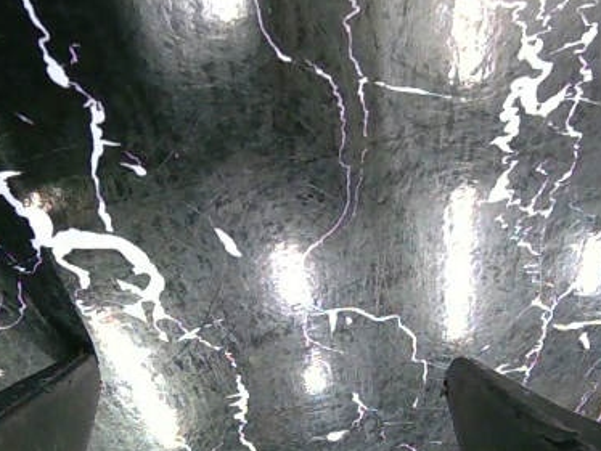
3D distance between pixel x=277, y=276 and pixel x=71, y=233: 0.05 m
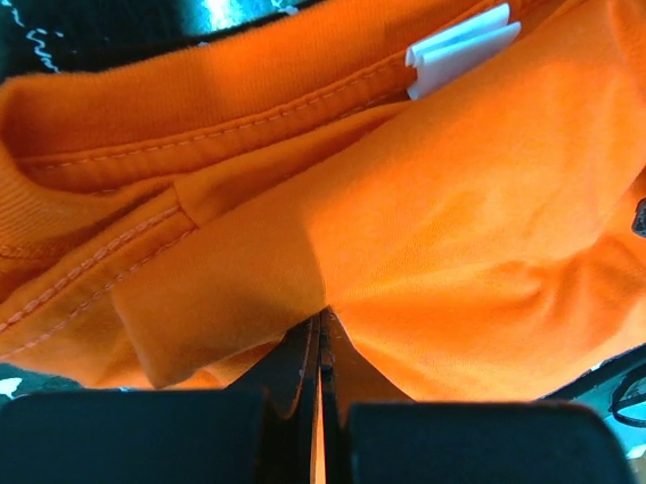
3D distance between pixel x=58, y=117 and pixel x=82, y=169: 0.01 m
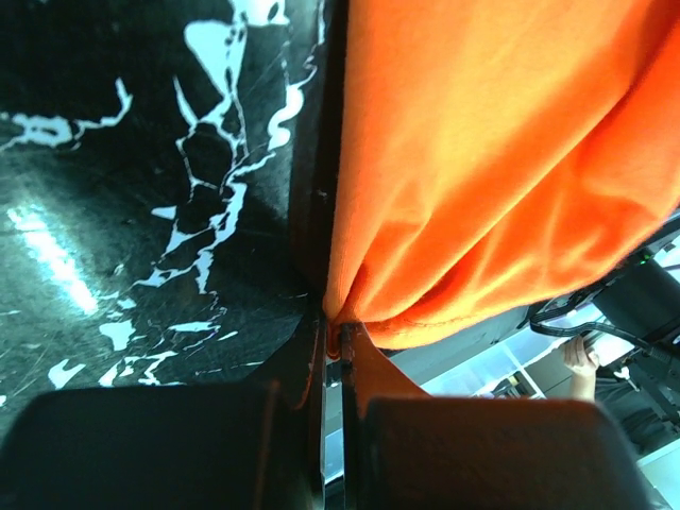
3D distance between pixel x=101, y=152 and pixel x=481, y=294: 0.16 m
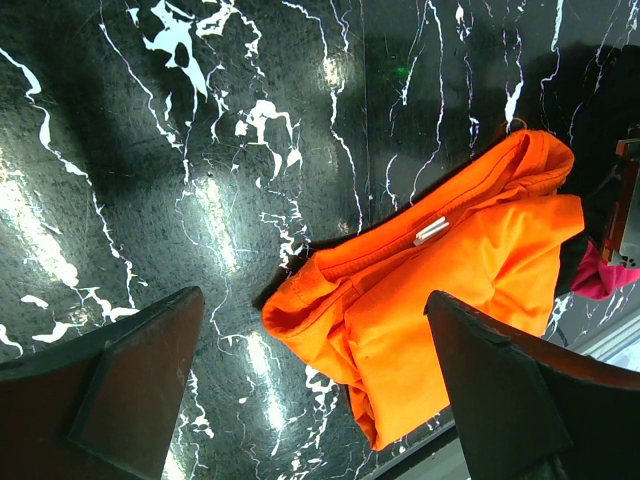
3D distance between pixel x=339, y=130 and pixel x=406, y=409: 0.21 m
